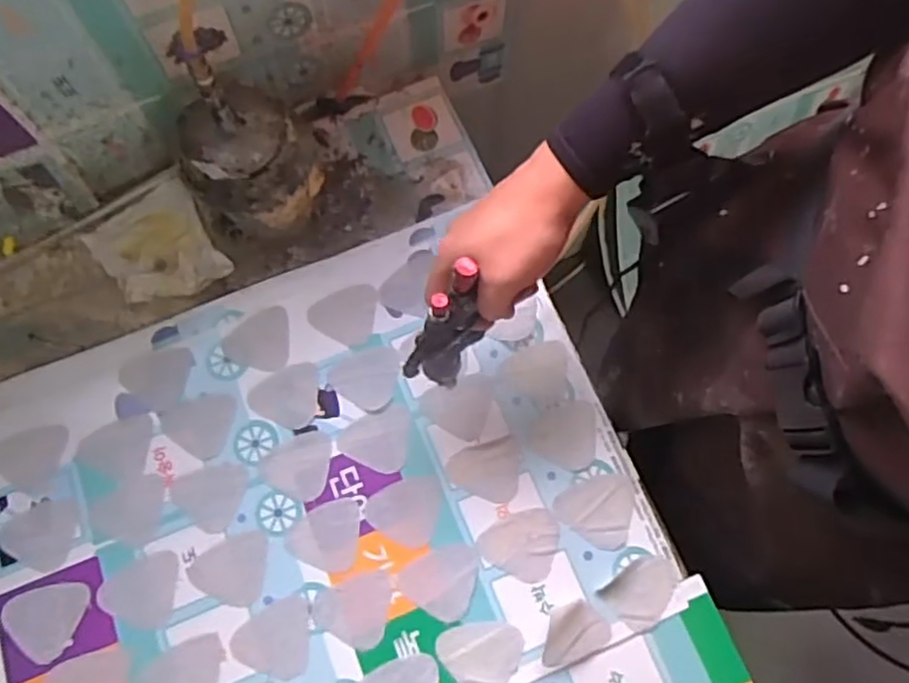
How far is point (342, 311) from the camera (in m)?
0.61
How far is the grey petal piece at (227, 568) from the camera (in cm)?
54.7
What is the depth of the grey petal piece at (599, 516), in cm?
56.5
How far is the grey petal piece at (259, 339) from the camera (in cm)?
60.5
